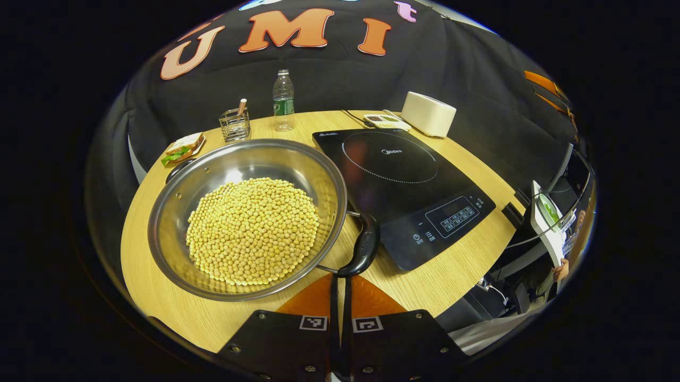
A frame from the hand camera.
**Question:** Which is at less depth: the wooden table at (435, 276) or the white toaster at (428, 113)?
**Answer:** wooden table

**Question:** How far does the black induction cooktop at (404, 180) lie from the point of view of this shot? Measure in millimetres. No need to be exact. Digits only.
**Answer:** 257

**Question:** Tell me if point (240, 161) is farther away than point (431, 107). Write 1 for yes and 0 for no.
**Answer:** 0

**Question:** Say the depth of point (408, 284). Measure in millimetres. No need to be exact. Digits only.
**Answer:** 178

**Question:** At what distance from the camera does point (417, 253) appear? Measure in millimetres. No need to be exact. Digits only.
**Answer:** 168

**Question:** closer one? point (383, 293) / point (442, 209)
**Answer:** point (383, 293)

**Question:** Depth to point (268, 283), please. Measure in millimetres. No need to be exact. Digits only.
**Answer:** 151

